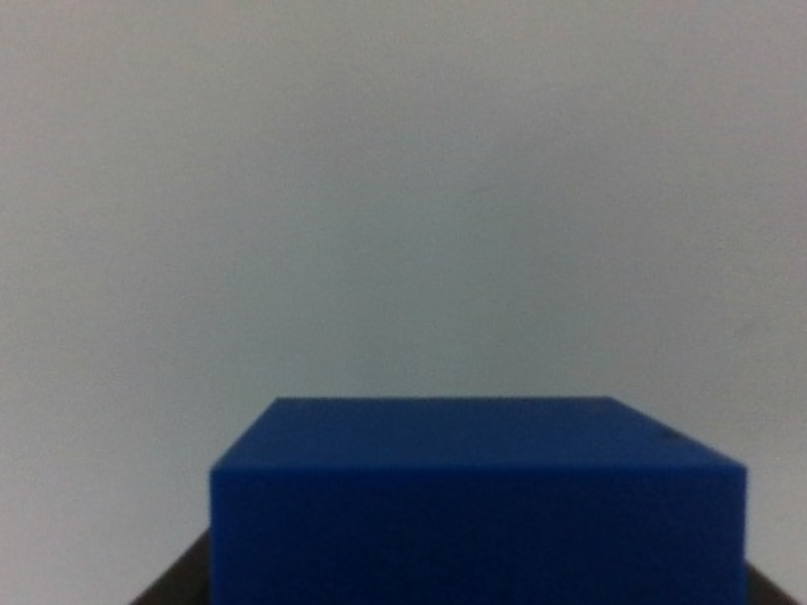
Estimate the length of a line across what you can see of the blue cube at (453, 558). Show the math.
Actual size ≈ 5.4 cm
Opposite edges: (212, 558), (742, 558)
Size in the image = 742 - 212 = 530 px
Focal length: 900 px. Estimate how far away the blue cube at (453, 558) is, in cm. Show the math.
Distance from the camera = focal length × actual size / size in the image = 900 × 5.4 / 530 = 9.2 cm
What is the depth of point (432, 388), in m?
0.18
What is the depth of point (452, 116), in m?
0.17
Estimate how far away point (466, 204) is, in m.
0.17
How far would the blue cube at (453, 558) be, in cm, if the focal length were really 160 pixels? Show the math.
Distance from the camera = focal length × actual size / size in the image = 160 × 5.4 / 530 = 1.6 cm
